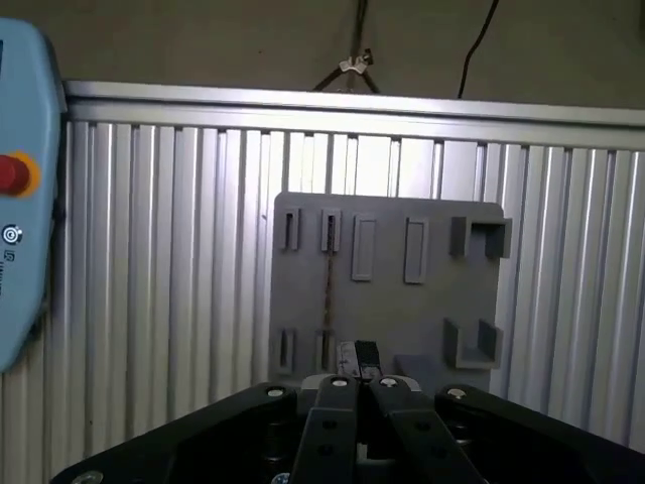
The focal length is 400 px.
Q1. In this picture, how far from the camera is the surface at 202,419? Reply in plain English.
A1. Seen from the camera, the surface at 202,419 lies at a depth of 10 centimeters.

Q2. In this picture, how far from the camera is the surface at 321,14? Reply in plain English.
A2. Seen from the camera, the surface at 321,14 lies at a depth of 108 centimeters.

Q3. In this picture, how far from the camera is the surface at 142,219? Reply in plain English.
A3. Seen from the camera, the surface at 142,219 lies at a depth of 37 centimeters.

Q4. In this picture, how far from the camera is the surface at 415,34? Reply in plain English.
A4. Seen from the camera, the surface at 415,34 lies at a depth of 110 centimeters.

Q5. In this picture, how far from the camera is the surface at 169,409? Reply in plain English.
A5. Seen from the camera, the surface at 169,409 lies at a depth of 38 centimeters.

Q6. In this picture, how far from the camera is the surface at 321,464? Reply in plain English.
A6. Seen from the camera, the surface at 321,464 lies at a depth of 8 centimeters.

